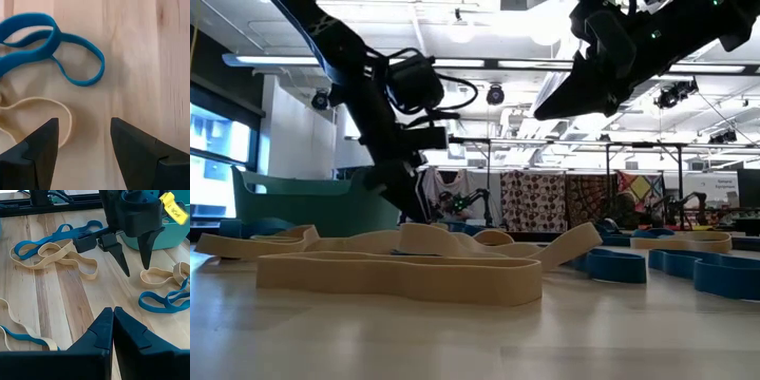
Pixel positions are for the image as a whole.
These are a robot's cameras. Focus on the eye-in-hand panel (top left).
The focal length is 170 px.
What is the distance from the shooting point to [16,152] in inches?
2.29

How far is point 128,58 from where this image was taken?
146 mm

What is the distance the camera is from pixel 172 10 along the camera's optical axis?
14.7cm

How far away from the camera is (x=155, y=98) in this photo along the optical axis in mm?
140

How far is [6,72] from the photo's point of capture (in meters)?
0.155

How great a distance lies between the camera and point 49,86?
0.495 feet

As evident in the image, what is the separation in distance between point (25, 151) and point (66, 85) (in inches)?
3.72

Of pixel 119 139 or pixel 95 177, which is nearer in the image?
pixel 119 139

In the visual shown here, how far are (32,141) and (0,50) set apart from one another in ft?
0.403

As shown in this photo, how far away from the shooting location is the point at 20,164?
0.043 meters

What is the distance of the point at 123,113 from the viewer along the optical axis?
0.463 feet

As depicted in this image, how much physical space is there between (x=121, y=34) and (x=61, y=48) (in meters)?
0.053

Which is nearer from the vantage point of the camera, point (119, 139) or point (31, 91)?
point (119, 139)

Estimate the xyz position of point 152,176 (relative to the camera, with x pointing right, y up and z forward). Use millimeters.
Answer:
(21, -30, 66)

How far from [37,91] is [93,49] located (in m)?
0.062

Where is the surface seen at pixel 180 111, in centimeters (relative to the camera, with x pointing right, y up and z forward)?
(6.3, -1.2, 13.7)

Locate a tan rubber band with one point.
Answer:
[34,113]
